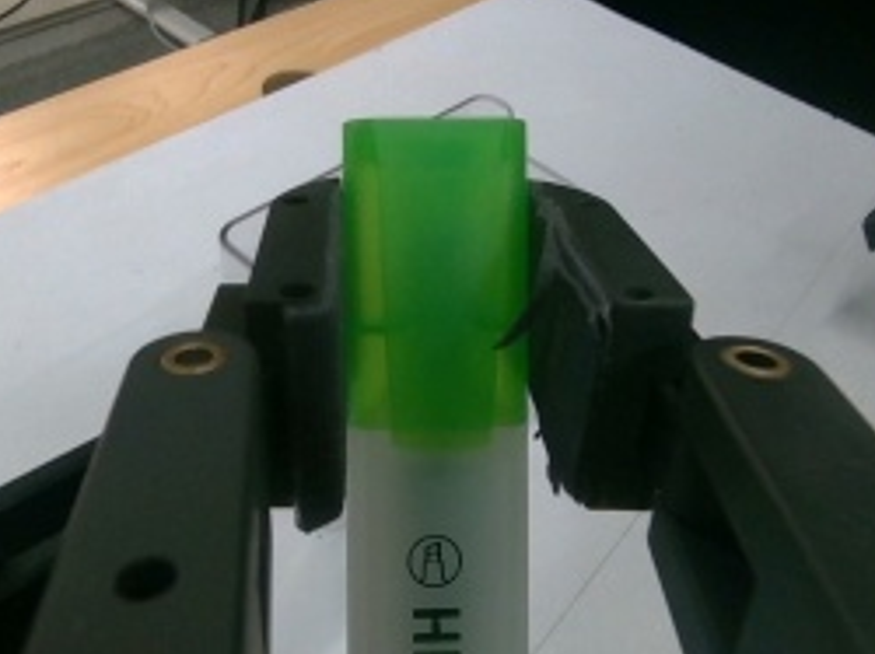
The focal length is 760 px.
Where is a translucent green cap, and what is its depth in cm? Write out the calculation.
Pixel: (435, 169)
Endpoints: (435, 120), (435, 445)
Span in pixels = 445 - 120 = 325 px
Physical span ≈ 4.4 cm
Distance from the camera = focal length × physical span / span in pixels = 760 × 4.4 / 325 = 10.3 cm
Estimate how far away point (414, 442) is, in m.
0.105
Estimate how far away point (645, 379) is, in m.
0.084
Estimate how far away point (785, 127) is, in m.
0.499
